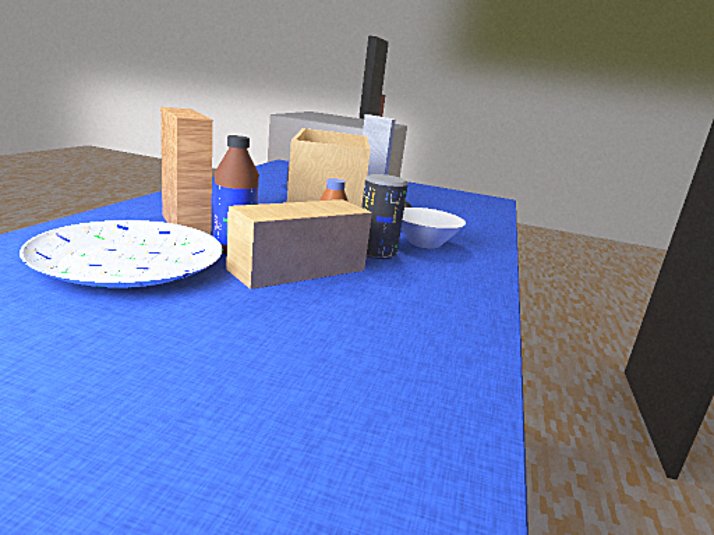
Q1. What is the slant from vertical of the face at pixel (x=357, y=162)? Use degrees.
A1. 0°

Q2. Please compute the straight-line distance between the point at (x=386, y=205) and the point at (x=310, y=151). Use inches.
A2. 8.8 in

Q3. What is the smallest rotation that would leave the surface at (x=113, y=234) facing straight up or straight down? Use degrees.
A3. 28°

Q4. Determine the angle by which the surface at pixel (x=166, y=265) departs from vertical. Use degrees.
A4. 90°

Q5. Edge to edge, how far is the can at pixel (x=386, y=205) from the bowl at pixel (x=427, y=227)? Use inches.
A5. 1.0 in

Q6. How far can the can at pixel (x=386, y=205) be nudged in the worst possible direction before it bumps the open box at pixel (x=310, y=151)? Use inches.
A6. 4.5 in

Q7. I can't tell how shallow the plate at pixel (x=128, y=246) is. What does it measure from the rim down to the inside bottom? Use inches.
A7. 0.8 in

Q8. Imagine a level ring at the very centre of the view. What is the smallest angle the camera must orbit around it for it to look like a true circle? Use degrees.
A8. 70°

